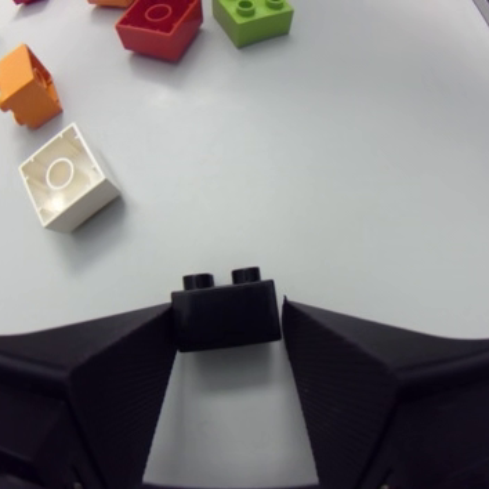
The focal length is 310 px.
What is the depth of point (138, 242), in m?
0.12
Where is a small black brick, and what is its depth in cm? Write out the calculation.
Pixel: (225, 307)
Endpoints: (221, 286), (229, 347)
Apparent size = √((229 - 221)² + (347 - 286)²) = 62 px
True size ≈ 2.1 cm
Distance = focal length · true size / apparent size = 310 · 2.1 / 62 = 10.5 cm
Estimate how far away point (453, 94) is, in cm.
14.1
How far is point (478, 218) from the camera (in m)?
0.13
